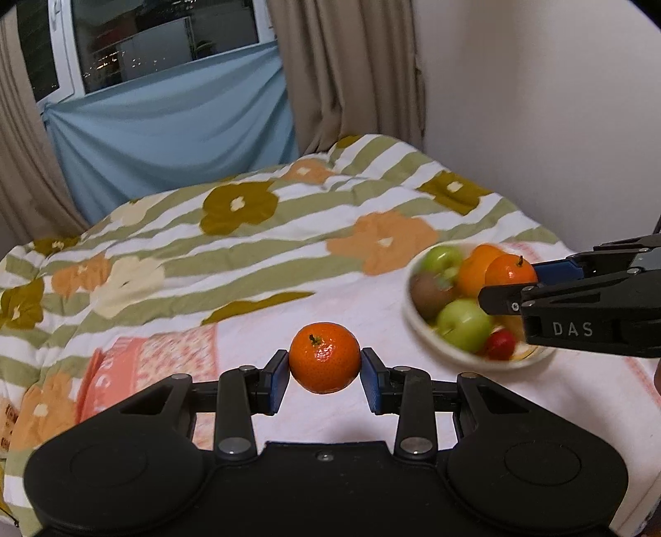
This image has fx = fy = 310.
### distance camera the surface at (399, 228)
about 773 mm

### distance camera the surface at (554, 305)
about 105 mm

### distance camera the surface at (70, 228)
about 1062 mm

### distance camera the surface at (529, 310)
about 116 mm

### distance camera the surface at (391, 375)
about 111 mm

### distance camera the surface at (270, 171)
about 1228 mm

